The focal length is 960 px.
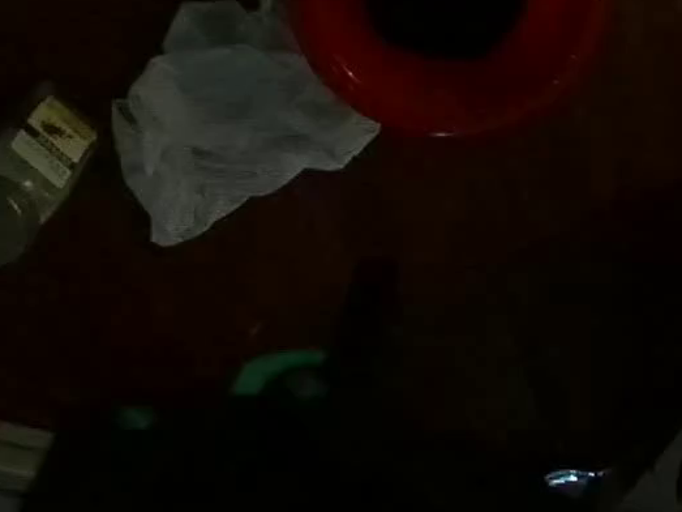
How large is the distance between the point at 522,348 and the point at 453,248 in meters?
0.087

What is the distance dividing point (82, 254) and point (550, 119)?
0.278 metres

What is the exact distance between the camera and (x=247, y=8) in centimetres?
48.4

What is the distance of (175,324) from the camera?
60.1 cm

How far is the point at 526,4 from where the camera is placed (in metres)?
0.461

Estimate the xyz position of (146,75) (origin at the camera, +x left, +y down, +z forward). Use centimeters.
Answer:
(9.7, -9.2, 49.9)

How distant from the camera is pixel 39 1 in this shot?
1.603 ft

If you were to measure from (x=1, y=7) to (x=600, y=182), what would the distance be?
0.325 m

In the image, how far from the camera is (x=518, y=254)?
55.9 centimetres

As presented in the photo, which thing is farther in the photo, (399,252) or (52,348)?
(52,348)

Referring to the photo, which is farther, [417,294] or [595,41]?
[417,294]

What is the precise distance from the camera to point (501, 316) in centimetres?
58.6

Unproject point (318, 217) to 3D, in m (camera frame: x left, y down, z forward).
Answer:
(0.012, -0.022, 0.553)

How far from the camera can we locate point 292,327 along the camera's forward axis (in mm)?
598

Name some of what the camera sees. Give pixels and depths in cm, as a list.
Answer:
- bowl come crumpled white wrap (239,116): 51.1 cm

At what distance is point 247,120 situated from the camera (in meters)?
0.512

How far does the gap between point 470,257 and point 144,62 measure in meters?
0.212
